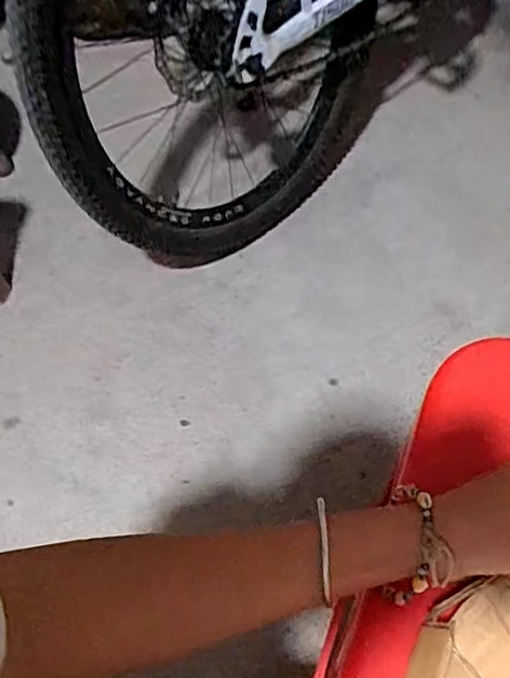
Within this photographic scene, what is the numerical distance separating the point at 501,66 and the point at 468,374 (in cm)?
109.2

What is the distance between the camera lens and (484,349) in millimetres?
401

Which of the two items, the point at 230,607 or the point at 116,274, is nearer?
the point at 230,607

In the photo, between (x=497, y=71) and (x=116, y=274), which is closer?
(x=116, y=274)

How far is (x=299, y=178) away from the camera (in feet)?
3.65

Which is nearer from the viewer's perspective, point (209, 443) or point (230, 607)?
point (230, 607)

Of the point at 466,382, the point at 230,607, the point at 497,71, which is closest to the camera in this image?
the point at 230,607

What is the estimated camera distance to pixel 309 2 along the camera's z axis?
960 mm

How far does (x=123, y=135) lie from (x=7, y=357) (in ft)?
1.32

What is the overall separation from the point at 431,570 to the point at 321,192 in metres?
0.94

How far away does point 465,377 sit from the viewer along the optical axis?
394 mm

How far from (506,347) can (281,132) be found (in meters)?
0.90

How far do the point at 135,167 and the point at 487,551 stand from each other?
790 millimetres

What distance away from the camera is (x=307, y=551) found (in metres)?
0.30

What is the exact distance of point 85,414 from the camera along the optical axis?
38.91 inches

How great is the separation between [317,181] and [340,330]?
272mm

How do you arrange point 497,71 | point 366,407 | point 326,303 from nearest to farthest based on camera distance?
point 366,407
point 326,303
point 497,71

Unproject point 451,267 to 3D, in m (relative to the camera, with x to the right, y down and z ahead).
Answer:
(0.320, -0.095, 1.048)

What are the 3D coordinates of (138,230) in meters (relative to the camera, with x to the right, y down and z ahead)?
(-0.162, -0.131, 0.999)

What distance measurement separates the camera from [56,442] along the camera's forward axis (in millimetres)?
985

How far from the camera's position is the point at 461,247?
1.07 metres

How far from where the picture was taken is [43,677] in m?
0.28

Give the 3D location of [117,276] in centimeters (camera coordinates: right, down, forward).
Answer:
(-22.6, -7.7, 114.4)
